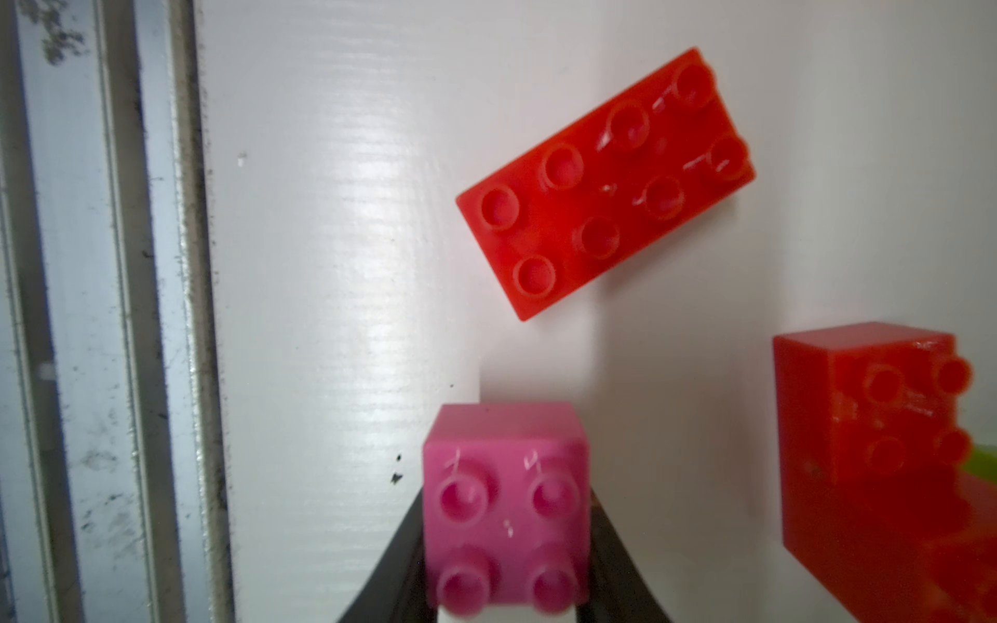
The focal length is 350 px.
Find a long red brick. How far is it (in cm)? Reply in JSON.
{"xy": [605, 184], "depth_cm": 7.9}
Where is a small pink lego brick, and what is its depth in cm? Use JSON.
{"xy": [503, 485], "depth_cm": 6.7}
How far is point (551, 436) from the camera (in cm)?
6.9
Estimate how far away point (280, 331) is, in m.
0.098
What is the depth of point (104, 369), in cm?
9.6
